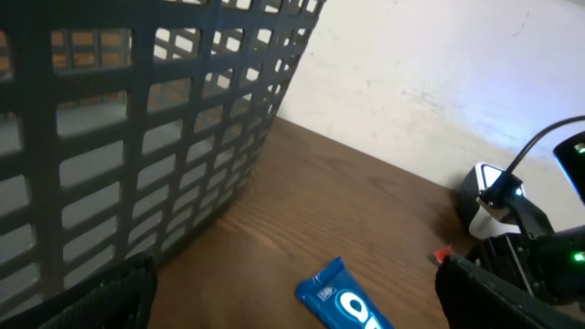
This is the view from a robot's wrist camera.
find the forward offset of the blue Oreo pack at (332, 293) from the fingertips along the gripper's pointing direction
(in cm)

12.2 cm

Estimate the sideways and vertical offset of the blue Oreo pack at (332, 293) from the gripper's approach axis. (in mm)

right: 36 mm, down: 154 mm

